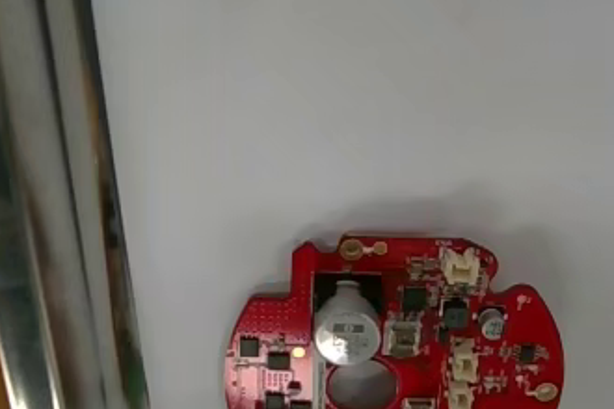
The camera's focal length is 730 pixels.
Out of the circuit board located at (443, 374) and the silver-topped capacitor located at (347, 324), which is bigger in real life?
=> The circuit board
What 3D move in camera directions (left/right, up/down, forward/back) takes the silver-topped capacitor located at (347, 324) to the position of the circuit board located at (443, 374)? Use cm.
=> Right: 2.7 centimeters; down: 1.9 centimeters; forward: 2.4 centimeters
